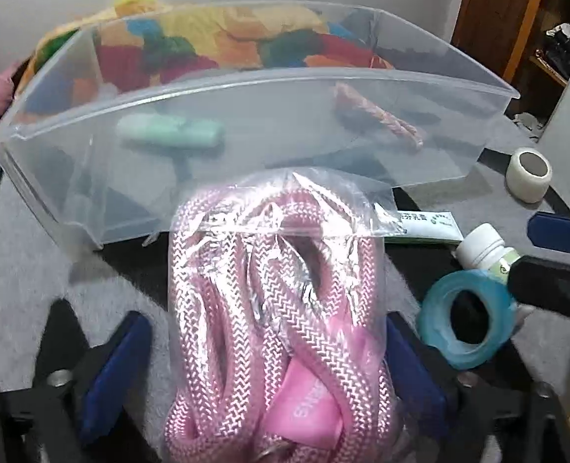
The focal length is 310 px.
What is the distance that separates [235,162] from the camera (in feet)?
0.384

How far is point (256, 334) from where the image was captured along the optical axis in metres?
0.086

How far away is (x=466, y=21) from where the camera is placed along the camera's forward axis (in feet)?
5.004

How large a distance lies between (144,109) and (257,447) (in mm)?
107

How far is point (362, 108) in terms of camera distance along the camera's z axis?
11.4 cm

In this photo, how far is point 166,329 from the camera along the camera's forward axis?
11.0 centimetres

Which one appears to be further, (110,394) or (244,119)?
(244,119)

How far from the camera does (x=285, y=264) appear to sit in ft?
0.315

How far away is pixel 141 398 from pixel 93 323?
0.039 m

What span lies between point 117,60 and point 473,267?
0.268 meters

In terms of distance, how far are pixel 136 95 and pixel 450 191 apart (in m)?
0.178

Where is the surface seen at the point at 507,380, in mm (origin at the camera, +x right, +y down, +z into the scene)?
(104, 68, 100)

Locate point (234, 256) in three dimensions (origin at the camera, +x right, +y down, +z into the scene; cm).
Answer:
(-1.6, 0.8, 9.5)

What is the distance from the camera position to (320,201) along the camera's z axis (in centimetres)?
10.8

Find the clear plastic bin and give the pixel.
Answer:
[245,80]

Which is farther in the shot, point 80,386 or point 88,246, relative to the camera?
point 88,246

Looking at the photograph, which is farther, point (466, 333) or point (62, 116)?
point (466, 333)

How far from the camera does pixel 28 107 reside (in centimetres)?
8.2
